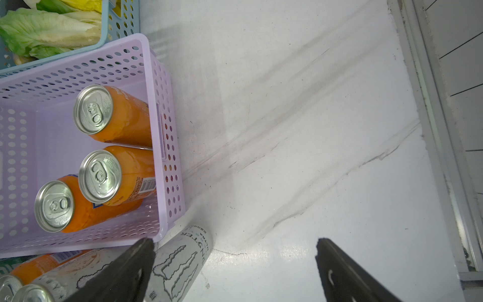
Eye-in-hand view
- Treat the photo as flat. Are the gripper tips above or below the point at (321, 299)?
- above
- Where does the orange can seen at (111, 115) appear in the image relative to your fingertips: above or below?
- above
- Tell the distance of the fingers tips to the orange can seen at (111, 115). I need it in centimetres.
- about 18.9 cm
